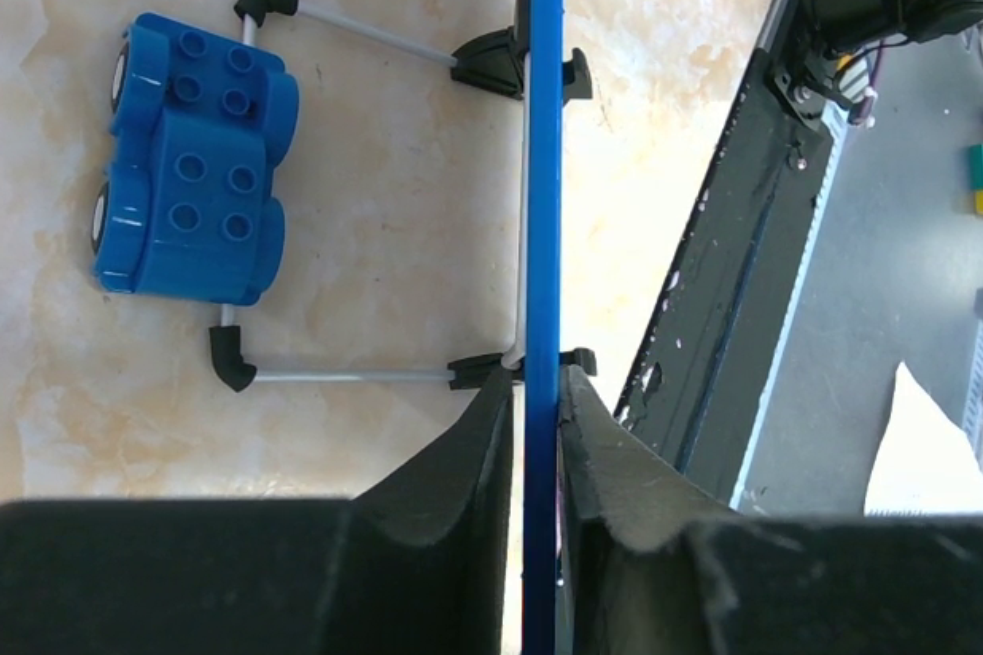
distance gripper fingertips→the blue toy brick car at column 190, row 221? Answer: about 0.137 m
